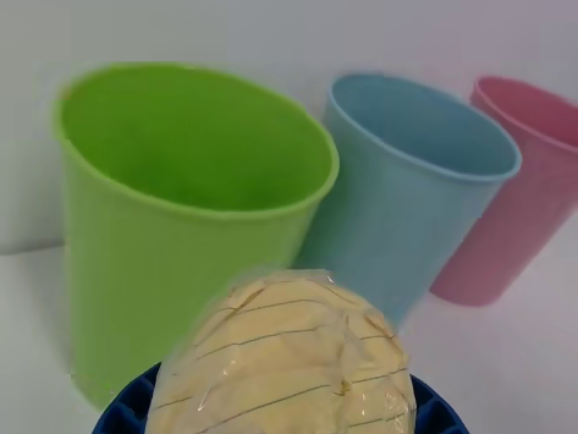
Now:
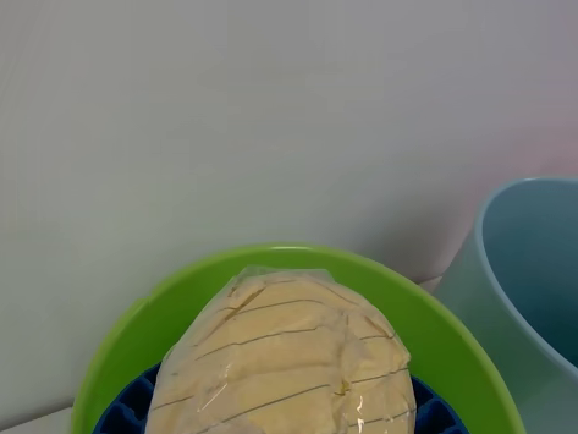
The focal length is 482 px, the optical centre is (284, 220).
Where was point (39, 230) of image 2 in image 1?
[18, 64]
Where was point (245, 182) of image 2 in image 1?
[175, 59]
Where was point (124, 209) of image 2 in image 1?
[83, 61]
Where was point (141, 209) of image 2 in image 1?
[96, 64]
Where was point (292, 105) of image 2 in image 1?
[211, 1]
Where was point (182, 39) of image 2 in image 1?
out of view
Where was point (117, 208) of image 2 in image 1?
[78, 59]
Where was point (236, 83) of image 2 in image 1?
out of view
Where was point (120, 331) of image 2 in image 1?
[86, 78]
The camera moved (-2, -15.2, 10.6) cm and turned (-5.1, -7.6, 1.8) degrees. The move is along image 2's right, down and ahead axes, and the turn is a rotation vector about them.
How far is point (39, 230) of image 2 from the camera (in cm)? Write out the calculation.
In image 1: (18, 64)
Lens distortion: small
With the camera's turn undone = (18, 64) rotated by (5.1, 7.6, -1.8) degrees = (84, 34)
Parallax in y = 34 - 230 = -196 px
Pixels from centre = 34 - 220 = -186 px
Depth = (focal length * move down - pixels from centre * move ahead) / parallax = (482 * (-15.2) - (-186) * 10.6) / (-196) = (-7326.4 - (-1971.6)) / (-196) = -5354.8 / (-196) = 27.3 cm
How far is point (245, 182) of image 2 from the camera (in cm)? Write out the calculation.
In image 1: (175, 59)
Lens distortion: small
With the camera's turn undone = (175, 59) rotated by (5.1, 7.6, -1.8) degrees = (232, 16)
Parallax in y = 16 - 182 = -166 px
Pixels from centre = 16 - 220 = -204 px
Depth = (focal length * move down - pixels from centre * move ahead) / parallax = (482 * (-15.2) - (-204) * 10.6) / (-166) = (-7326.4 - (-2162.4)) / (-166) = -5164 / (-166) = 31.1 cm
